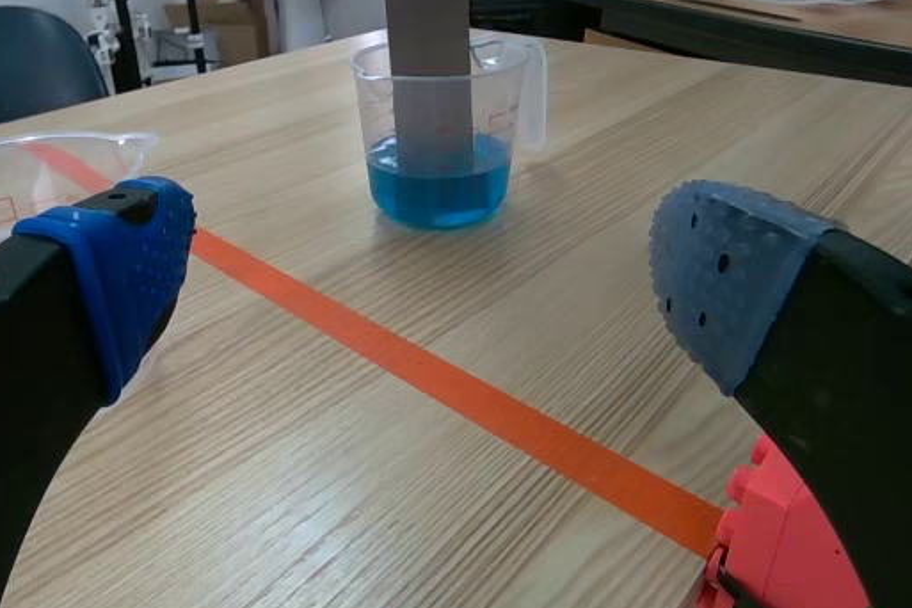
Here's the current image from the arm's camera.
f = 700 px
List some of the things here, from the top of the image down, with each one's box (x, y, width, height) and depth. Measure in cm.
1. clear plastic measuring cup: [352, 39, 196, 190], 35.0 cm
2. orange tape strip: [28, 146, 694, 410], 20.2 cm

